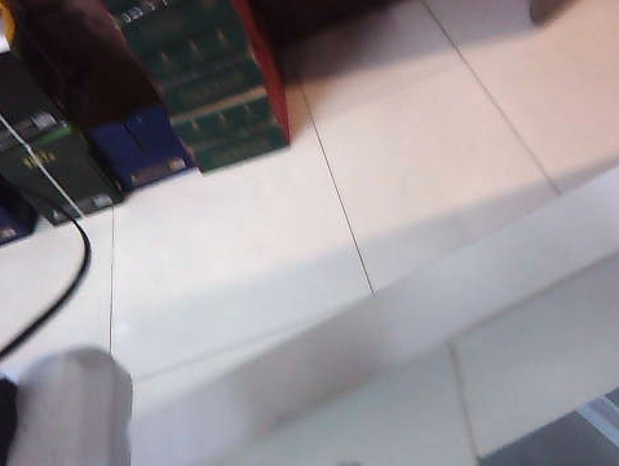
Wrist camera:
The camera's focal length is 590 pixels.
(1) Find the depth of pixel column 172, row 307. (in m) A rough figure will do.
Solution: 1.28 m
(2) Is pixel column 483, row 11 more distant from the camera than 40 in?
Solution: yes
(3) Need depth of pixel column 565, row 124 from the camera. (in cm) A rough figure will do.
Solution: 132 cm
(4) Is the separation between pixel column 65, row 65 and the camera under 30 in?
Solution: no
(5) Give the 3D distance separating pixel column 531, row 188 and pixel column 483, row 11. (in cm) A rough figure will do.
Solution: 66 cm
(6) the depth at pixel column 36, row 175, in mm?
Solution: 1402 mm
